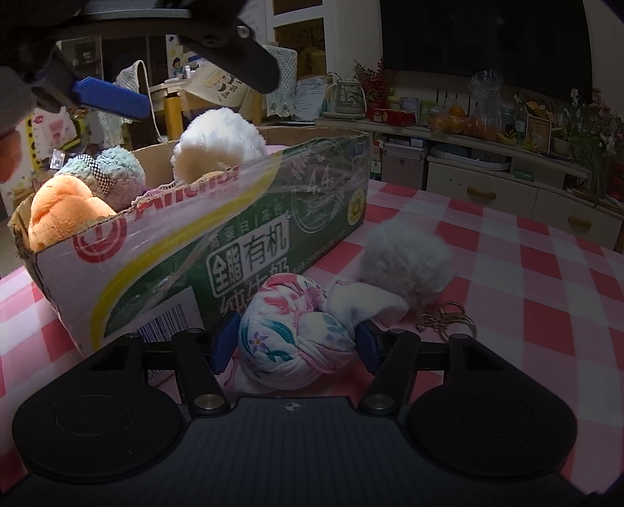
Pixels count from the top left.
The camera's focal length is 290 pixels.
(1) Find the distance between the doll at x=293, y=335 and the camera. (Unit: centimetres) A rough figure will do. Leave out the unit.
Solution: 13
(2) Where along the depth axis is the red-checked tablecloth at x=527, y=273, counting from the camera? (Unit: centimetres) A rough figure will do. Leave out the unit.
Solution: 24
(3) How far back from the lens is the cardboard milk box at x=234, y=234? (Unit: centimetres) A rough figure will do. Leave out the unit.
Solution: 16
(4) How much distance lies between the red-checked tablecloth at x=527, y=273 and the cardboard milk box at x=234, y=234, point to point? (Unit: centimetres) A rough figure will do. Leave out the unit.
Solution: 28
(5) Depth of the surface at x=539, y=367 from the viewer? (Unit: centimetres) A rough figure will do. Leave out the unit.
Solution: 14
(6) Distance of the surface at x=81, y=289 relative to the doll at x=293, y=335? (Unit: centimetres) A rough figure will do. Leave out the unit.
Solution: 9
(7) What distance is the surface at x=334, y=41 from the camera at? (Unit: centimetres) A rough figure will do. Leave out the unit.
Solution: 157
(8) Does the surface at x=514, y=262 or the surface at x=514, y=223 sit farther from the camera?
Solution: surface at x=514, y=223
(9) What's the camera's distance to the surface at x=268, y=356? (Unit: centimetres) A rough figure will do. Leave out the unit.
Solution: 12
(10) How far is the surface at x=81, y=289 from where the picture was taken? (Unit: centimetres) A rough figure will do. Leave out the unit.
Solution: 9
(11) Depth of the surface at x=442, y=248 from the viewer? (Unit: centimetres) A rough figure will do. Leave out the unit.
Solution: 18
